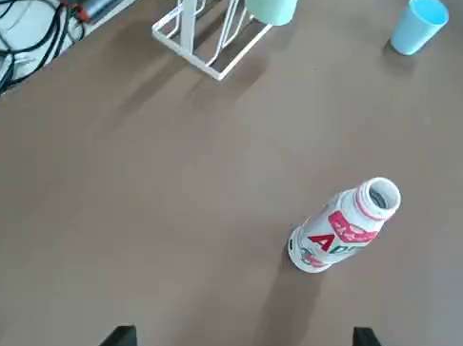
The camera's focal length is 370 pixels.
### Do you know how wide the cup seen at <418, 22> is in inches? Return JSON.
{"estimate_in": 2.6}

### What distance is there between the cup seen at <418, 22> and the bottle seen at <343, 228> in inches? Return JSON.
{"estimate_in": 19.0}

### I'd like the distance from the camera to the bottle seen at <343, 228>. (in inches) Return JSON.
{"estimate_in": 14.7}

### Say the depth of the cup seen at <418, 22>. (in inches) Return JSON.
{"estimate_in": 25.3}

